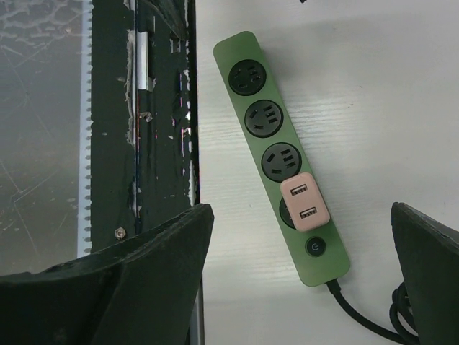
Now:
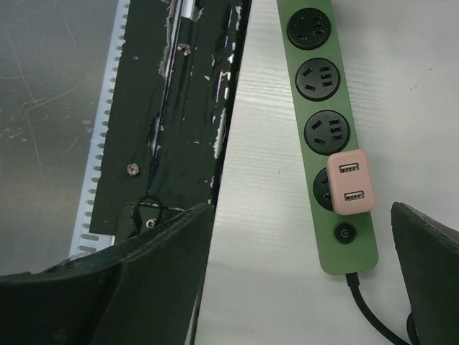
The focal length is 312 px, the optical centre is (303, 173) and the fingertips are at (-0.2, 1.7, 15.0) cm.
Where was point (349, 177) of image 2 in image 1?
[300, 197]
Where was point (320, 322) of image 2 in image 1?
[314, 334]
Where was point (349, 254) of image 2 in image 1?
[323, 264]
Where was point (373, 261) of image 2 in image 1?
[346, 266]
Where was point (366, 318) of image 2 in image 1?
[354, 319]
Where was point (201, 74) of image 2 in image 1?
[165, 135]
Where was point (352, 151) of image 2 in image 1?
[299, 175]
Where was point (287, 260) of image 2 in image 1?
[274, 283]
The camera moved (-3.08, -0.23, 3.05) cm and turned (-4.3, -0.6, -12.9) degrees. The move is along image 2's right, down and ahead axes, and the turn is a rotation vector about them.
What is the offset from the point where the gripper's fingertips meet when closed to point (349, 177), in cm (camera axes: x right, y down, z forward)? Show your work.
Match in image 1: (300, 197)
Lens distortion: small
Corrected for the turn = (300, 197) rotated by (4.3, 0.6, 12.9) degrees = (301, 173)
Disparity in x = 301 - 349 = -48 px
Pixels from centre = 301 - 303 = -2 px
Depth = (focal length * move right - pixels from centre * move ahead) / disparity = (312 * (-3.08) - (-2) * 3.05) / (-48) = (-960.96 - (-6.1)) / (-48) = -954.86 / (-48) = 19.9 cm
Right of the camera = (x - centre x) * depth / focal length = (349 - 303) * 19.9 / 312 = 2.9 cm
Down from the camera = (y - centre y) * depth / focal length = (177 - 173) * 19.9 / 312 = 0.3 cm
From the fingertips = (right, down, depth) - fingertips = (2.9, 0.3, 19.9) - (-0.2, 1.7, 15.0) = (3.1, -1.4, 4.9) cm
Is that point where the fingertips would close? no
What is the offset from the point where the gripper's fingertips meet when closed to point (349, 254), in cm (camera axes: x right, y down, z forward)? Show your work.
Match in image 1: (323, 264)
Lens distortion: small
Corrected for the turn = (323, 264) rotated by (4.3, 0.6, 12.9) degrees = (308, 242)
Disparity in x = 308 - 349 = -41 px
Pixels from centre = 308 - 303 = 5 px
Depth = (focal length * move right - pixels from centre * move ahead) / disparity = (312 * (-3.08) - 5 * 3.05) / (-41) = (-960.96 - 15.25) / (-41) = -976.21 / (-41) = 23.8 cm
Right of the camera = (x - centre x) * depth / focal length = (349 - 303) * 23.8 / 312 = 3.5 cm
Down from the camera = (y - centre y) * depth / focal length = (254 - 173) * 23.8 / 312 = 6.2 cm
From the fingertips = (right, down, depth) - fingertips = (3.5, 6.2, 23.8) - (-0.2, 1.7, 15.0) = (3.7, 4.5, 8.8) cm
Is that point where the fingertips would close? no
